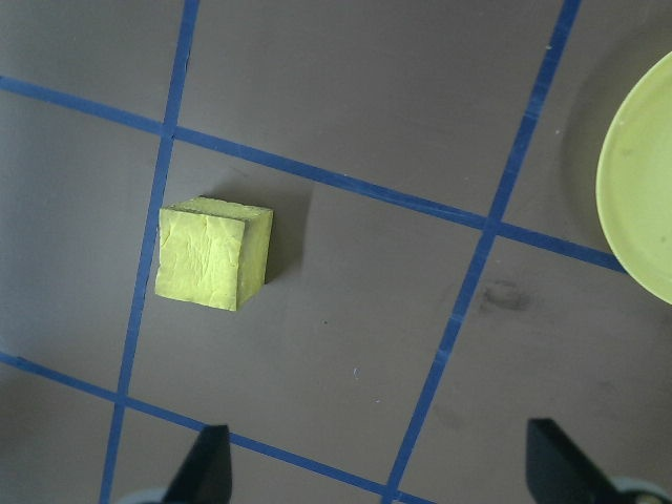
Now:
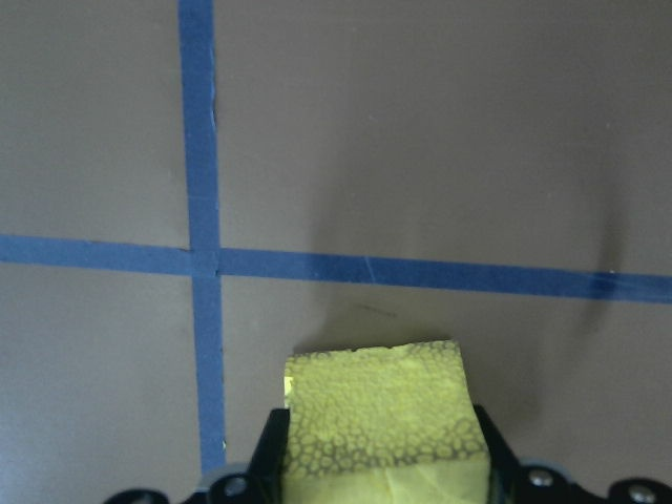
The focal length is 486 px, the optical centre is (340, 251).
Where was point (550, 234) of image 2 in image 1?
[318, 150]
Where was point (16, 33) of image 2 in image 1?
[116, 14]
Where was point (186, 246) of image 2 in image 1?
[161, 121]
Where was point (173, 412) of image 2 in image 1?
[137, 205]
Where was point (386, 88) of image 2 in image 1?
[257, 69]
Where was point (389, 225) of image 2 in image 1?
[250, 130]
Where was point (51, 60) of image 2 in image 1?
[127, 28]
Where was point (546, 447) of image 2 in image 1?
[310, 265]
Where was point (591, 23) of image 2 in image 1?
[340, 60]
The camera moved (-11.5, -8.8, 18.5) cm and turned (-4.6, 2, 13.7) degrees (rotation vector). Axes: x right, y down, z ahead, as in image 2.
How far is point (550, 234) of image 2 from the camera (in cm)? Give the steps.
Match in image 1: (318, 150)
Lens distortion: small
Corrected for the turn = (318, 150) rotated by (4.6, -2, -13.7) degrees = (272, 119)
Parallax in x = 272 - 550 = -278 px
Pixels from centre = 272 - 340 = -68 px
Depth = (focal length * move right - pixels from centre * move ahead) / parallax = (486 * (-11.5) - (-68) * 18.5) / (-278) = (-5589 - (-1258)) / (-278) = -4331 / (-278) = 15.6 cm
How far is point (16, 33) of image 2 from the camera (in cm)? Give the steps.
Match in image 1: (116, 14)
Lens distortion: small
Corrected for the turn = (116, 14) rotated by (4.6, -2, -13.7) degrees = (28, 26)
Parallax in x = 28 - 16 = 12 px
Pixels from centre = 28 - 340 = -312 px
Depth = (focal length * move right - pixels from centre * move ahead) / parallax = (486 * (-11.5) - (-312) * 18.5) / 12 = (-5589 - (-5772)) / 12 = 183 / 12 = 15.2 cm
